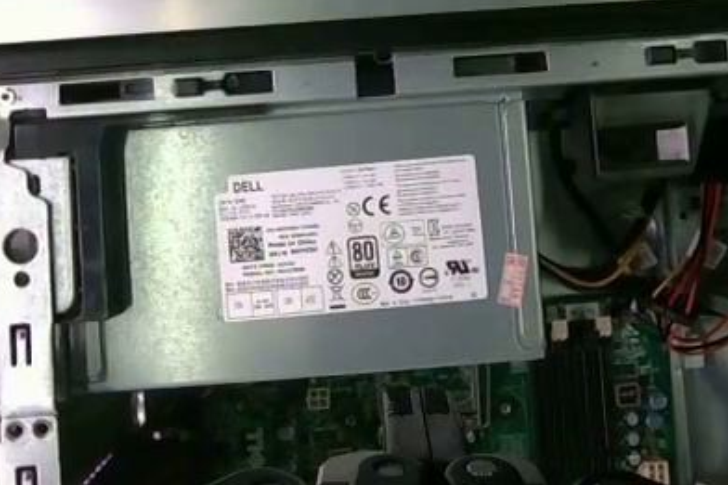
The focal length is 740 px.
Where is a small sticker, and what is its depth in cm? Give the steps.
Pixel: (515, 270)
Endpoints: (510, 304), (518, 255)
Span in the image = sqrt((518 - 510)^2 + (304 - 255)^2) = 50 px
Real span ≈ 1.5 cm
Distance from the camera = focal length * real span / span in the image = 740 * 1.5 / 50 = 22.2 cm
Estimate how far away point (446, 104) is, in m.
0.22
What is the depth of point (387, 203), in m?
0.22
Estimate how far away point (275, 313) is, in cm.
21.4
